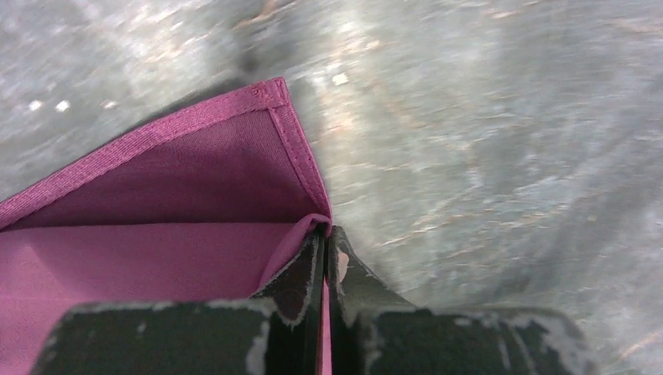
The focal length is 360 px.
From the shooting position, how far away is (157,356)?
3.1cm

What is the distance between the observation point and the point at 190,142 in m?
0.126

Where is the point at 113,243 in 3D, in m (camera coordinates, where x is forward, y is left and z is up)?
(0.140, 0.085, -0.022)

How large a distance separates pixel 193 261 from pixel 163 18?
0.287 ft

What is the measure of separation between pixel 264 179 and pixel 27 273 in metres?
0.100

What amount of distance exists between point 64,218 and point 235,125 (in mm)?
77

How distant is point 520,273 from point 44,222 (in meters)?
0.237

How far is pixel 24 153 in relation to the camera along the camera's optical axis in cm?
12.0

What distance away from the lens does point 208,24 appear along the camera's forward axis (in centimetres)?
10.9

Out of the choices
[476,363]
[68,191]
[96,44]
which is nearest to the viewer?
[476,363]

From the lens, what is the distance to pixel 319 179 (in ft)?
0.471

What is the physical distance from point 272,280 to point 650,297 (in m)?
0.310

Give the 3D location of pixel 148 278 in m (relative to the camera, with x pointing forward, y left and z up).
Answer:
(0.141, 0.071, -0.036)

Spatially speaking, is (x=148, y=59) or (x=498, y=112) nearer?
(x=148, y=59)

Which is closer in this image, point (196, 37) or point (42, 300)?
point (196, 37)

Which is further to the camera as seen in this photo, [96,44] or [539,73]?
[539,73]

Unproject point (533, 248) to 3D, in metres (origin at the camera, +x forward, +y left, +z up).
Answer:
(0.203, -0.114, -0.035)

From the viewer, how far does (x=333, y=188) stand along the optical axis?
0.498ft

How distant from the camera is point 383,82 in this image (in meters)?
0.130

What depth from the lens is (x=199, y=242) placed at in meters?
0.145

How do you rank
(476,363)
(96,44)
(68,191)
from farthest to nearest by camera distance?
(68,191), (96,44), (476,363)

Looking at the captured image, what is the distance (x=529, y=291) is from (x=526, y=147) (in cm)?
11.5

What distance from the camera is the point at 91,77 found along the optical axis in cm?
11.1
